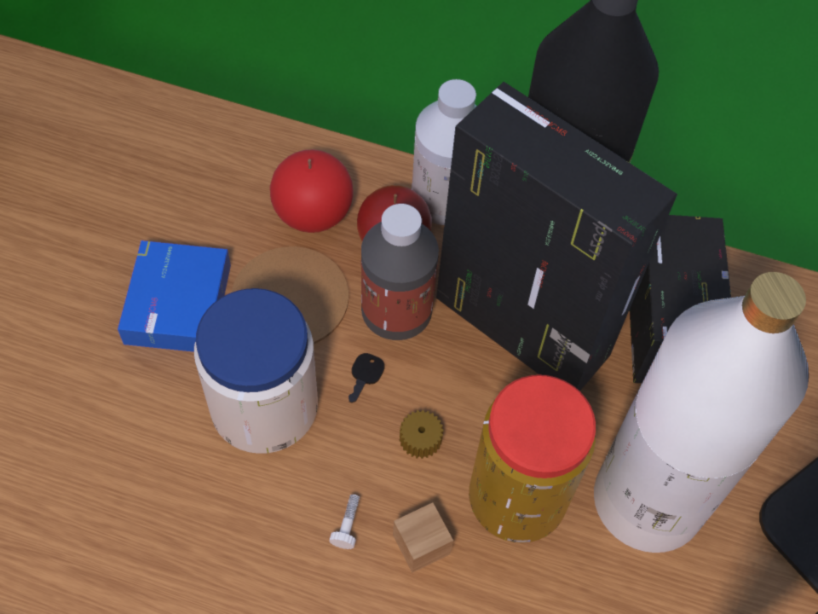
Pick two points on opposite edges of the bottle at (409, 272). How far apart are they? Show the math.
Real size ≈ 5.9 cm
Opposite edges: (361, 272), (436, 272)
Size in the image = 436 - 361 = 75 px
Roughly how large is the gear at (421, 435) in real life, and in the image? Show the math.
Real size ≈ 3.7 cm
Opposite edges: (421, 411), (421, 458)
Size in the image = 458 - 411 = 47 px
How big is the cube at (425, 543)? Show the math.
Real size ≈ 4.1 cm
Opposite edges: (410, 513), (434, 561)
Size in the image = √((434 - 410)² + (561 - 513)²) = 54 px
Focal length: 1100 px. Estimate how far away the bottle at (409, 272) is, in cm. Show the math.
Distance = focal length × real size / size in the image = 1100 × 5.9 / 75 = 86.5 cm
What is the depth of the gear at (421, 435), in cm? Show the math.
Distance = focal length × real size / size in the image = 1100 × 3.7 / 47 = 86.6 cm
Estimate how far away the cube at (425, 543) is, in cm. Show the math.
Distance = focal length × real size / size in the image = 1100 × 4.1 / 54 = 83.5 cm
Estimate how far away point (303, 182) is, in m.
0.93
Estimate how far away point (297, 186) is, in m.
0.93
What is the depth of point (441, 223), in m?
0.99
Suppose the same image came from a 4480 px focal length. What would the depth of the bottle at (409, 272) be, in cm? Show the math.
Distance = focal length × real size / size in the image = 4480 × 5.9 / 75 = 352.4 cm
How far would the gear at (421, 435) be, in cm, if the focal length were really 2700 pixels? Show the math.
Distance = focal length × real size / size in the image = 2700 × 3.7 / 47 = 212.6 cm
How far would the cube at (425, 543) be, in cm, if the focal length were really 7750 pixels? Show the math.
Distance = focal length × real size / size in the image = 7750 × 4.1 / 54 = 588.4 cm
